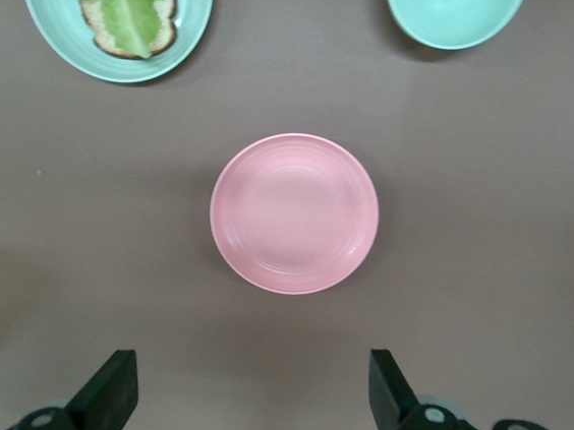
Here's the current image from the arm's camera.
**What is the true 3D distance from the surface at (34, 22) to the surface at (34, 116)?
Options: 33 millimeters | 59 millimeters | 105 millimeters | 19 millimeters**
105 millimeters

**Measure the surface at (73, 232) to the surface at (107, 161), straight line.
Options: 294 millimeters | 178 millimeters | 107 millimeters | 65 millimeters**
107 millimeters

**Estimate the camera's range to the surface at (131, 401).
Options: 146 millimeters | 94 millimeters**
146 millimeters

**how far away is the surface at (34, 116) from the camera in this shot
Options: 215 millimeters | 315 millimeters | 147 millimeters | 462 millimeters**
462 millimeters

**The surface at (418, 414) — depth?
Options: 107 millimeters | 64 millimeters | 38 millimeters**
107 millimeters

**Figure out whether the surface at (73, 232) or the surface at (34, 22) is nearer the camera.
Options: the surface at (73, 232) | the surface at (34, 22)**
the surface at (34, 22)

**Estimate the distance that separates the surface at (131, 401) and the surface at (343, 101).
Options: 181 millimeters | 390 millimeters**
390 millimeters

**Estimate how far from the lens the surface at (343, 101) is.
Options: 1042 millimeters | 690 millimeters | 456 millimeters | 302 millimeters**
456 millimeters

